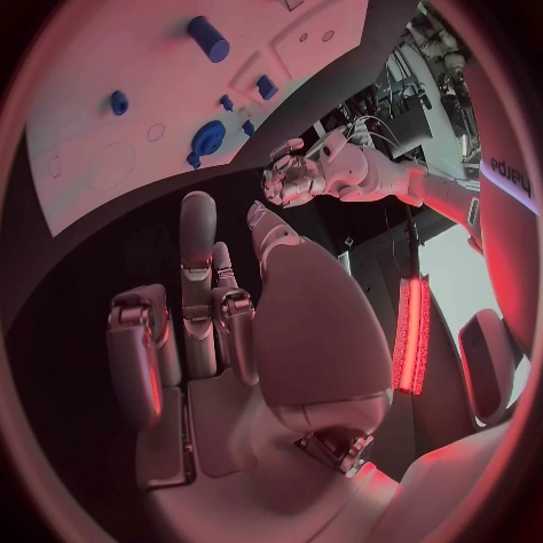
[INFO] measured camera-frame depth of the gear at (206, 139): 0.202 m
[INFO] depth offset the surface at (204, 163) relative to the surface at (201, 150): 0.074 m
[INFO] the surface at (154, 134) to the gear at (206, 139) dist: 0.094 m
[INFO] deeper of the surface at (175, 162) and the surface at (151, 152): The surface at (175, 162)
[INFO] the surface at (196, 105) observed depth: 0.140 m
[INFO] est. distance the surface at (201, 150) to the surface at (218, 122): 0.049 m
